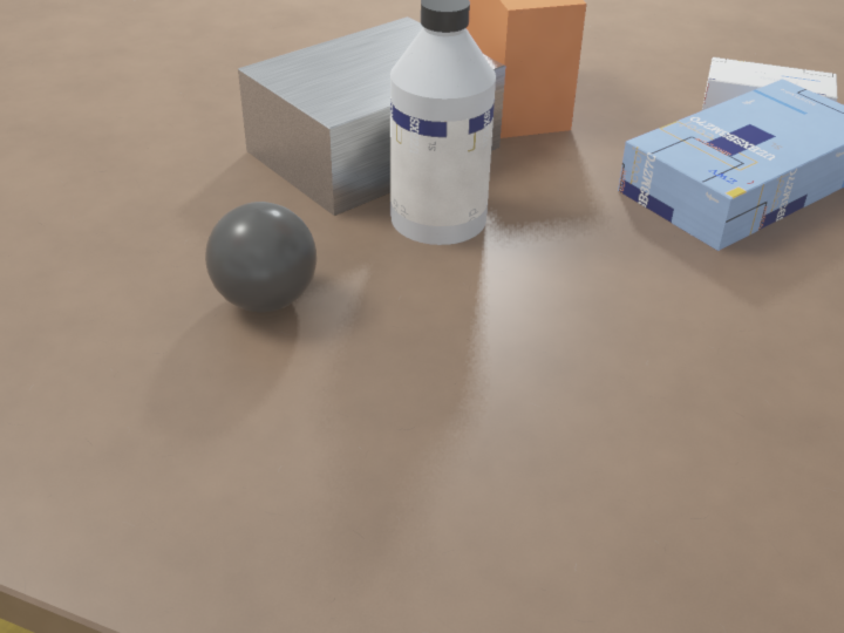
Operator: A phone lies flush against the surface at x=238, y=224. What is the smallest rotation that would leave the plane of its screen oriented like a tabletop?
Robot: 24 degrees.
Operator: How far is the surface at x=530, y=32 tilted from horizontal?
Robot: 90 degrees.
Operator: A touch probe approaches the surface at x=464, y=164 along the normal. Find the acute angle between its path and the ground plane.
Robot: 0 degrees.
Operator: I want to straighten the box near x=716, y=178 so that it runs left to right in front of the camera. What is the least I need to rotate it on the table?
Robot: 37 degrees.
